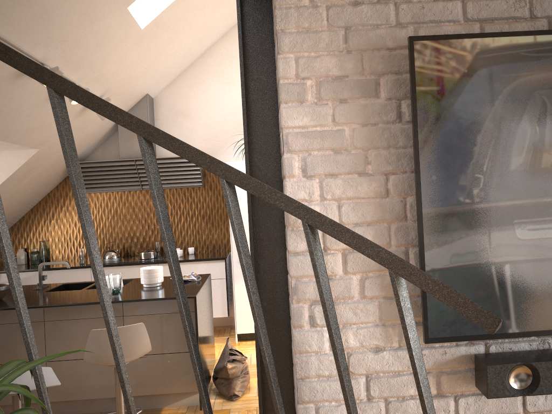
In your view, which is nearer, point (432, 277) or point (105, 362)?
point (432, 277)

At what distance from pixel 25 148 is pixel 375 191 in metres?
4.29

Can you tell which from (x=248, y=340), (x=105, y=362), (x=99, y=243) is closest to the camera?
(x=105, y=362)

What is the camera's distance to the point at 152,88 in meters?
5.74

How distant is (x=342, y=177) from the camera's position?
4.51 ft

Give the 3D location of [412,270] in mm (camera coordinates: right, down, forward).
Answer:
(332, 203, 1160)

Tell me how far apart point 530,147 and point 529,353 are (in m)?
0.58

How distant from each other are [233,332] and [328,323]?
4685mm

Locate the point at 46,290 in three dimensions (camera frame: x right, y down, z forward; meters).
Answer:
(-1.91, 0.86, 3.97)

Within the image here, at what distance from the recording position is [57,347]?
3.66 metres

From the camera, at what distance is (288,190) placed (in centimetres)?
137

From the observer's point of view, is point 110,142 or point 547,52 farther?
point 110,142

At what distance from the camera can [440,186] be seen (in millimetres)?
1298

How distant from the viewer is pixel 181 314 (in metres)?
1.29

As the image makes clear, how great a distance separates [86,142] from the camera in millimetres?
5560

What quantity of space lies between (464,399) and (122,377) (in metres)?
0.96

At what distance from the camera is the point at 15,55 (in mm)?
1204

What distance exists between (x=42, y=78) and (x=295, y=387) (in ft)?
3.68

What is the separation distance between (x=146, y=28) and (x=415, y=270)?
12.9 ft

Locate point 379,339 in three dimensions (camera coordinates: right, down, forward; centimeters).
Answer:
(29, 44, 136)

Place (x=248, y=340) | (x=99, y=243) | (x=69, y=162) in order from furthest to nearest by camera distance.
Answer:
1. (x=99, y=243)
2. (x=248, y=340)
3. (x=69, y=162)

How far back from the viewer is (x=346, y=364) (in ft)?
4.13

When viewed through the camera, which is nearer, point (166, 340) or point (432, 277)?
point (432, 277)
